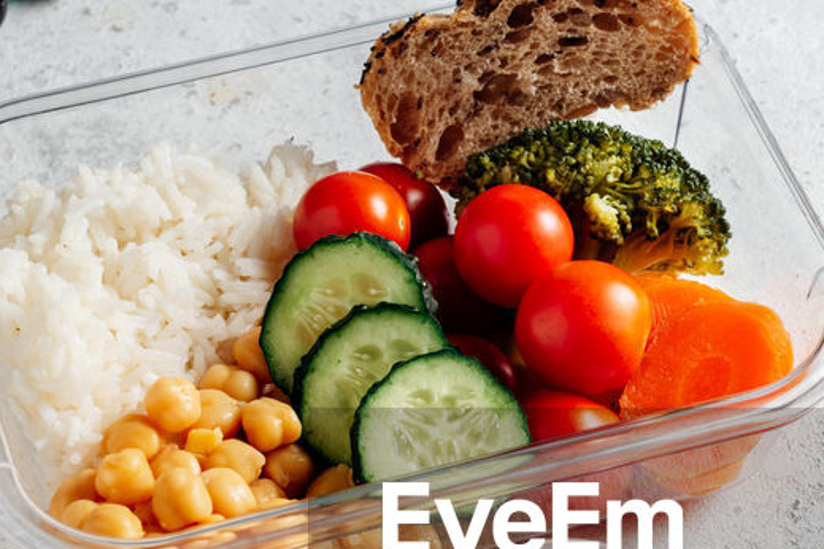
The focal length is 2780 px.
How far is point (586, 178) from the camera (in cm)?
64.3
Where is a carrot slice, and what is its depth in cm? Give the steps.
Pixel: (705, 351)
Edges: (621, 394), (781, 322)
Apparent span = √((781 - 621)² + (394 - 322)²) = 175 px
Physical span ≈ 3.9 cm
Distance from the camera = focal length · physical span / apparent span = 2780 · 3.9 / 175 = 62.0 cm
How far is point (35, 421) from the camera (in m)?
0.606
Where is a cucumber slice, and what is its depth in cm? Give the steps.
Pixel: (434, 418)
Edges: (353, 440), (513, 397)
Apparent span = √((513 - 353)² + (440 - 397)²) = 166 px
Physical span ≈ 3.6 cm
Distance from the camera = focal length · physical span / apparent span = 2780 · 3.6 / 166 = 60.3 cm
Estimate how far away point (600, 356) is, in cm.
61.9
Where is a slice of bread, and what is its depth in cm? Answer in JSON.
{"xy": [527, 48], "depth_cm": 66.5}
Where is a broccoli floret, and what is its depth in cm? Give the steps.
Pixel: (615, 194)
Edges: (478, 151), (726, 240)
Apparent span = √((726 - 478)² + (240 - 151)²) = 263 px
Physical span ≈ 6.1 cm
Distance from the camera = focal length · physical span / apparent span = 2780 · 6.1 / 263 = 64.5 cm
